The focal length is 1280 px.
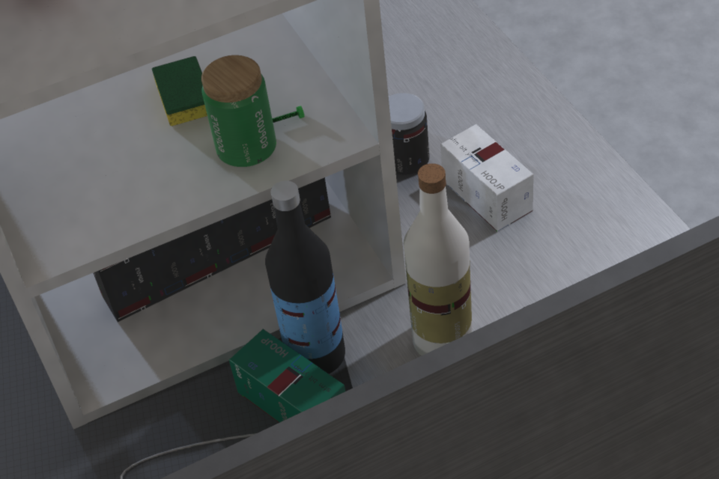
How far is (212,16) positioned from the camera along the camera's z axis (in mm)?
1269

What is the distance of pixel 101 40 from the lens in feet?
4.13

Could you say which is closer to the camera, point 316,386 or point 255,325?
point 316,386

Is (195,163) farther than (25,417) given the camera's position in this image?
No

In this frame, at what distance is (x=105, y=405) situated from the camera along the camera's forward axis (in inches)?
62.16

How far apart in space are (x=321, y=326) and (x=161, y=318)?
0.818 feet

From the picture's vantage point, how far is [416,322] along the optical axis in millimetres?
1564

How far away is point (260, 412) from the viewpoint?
5.162 feet

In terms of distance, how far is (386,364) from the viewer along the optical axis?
160.6cm

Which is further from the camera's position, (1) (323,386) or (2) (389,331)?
(2) (389,331)

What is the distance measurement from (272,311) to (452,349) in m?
0.62

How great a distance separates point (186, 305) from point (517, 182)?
1.519 ft

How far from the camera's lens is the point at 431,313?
5.016 feet

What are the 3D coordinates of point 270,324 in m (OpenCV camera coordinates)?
(-0.114, 0.109, 1.639)

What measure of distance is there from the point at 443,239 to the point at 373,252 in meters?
0.27

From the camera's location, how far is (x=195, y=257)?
1.66 m

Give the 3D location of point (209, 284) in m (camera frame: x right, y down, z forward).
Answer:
(-0.198, 0.059, 1.693)
